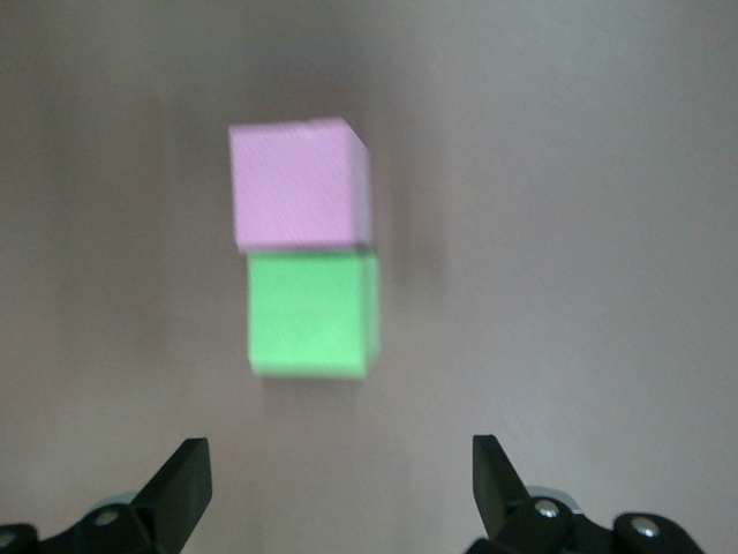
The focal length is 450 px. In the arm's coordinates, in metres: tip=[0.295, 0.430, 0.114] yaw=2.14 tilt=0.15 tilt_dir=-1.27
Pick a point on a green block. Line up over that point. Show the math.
Green block: at (314, 300)
Where the gripper would land: (380, 357)
Gap right in the picture ~ -0.027 m
Gap up in the picture ~ 0.043 m
Picture right, in the arm's axes = (cos(yaw), sin(yaw)) = (cos(2.14), sin(2.14)) = (-0.539, 0.842)
Picture up, in the arm's axes = (-sin(yaw), cos(yaw)) = (-0.842, -0.539)
Move = gap right * picture right + gap up * picture up = -0.027 * (-0.539, 0.842) + 0.043 * (-0.842, -0.539) = (-0.022, -0.046) m
Goal = tip + move = (0.295, 0.430) + (-0.022, -0.046) = (0.273, 0.384) m
Distance to move = sqrt((-0.022)**2 + (-0.046)**2) = 0.051 m
Lined up before the move (within 0.02 m)? 0.051 >= 0.02, so no
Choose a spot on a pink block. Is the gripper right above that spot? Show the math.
Pink block: at (301, 173)
Where the gripper would land: (380, 357)
Gap right in the picture ~ -0.031 m
Gap up in the picture ~ 0.108 m
Picture right, in the arm's axes = (cos(yaw), sin(yaw)) = (cos(2.14), sin(2.14)) = (-0.539, 0.842)
Picture up, in the arm's axes = (-sin(yaw), cos(yaw)) = (-0.842, -0.539)
Move = gap right * picture right + gap up * picture up = -0.031 * (-0.539, 0.842) + 0.108 * (-0.842, -0.539) = (-0.074, -0.084) m
Goal = tip + move = (0.295, 0.430) + (-0.074, -0.084) = (0.221, 0.346) m
Distance to move = sqrt((-0.074)**2 + (-0.084)**2) = 0.112 m
Lined up (within 0.02 m)? 0.112 >= 0.02, so no
